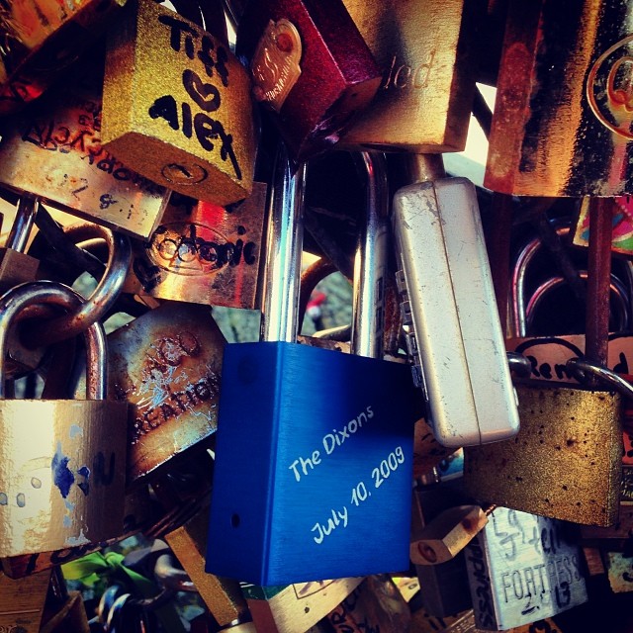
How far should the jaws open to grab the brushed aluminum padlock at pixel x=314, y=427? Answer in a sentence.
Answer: In reality, the brushed aluminum padlock at pixel x=314, y=427 is 0.037 metres wide.
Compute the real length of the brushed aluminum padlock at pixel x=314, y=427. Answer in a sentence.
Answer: The actual length of the brushed aluminum padlock at pixel x=314, y=427 is close to 0.081 metres.
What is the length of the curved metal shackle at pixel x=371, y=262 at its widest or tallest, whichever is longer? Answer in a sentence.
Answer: Tip to tip, the curved metal shackle at pixel x=371, y=262 measures about 0.043 metres.
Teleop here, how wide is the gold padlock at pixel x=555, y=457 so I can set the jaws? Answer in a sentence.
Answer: The physical width of the gold padlock at pixel x=555, y=457 comes out to 0.035 metres.
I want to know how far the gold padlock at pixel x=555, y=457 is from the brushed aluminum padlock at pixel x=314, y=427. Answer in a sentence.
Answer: A string stretched from the gold padlock at pixel x=555, y=457 to the brushed aluminum padlock at pixel x=314, y=427 would measure 0.058 metres.
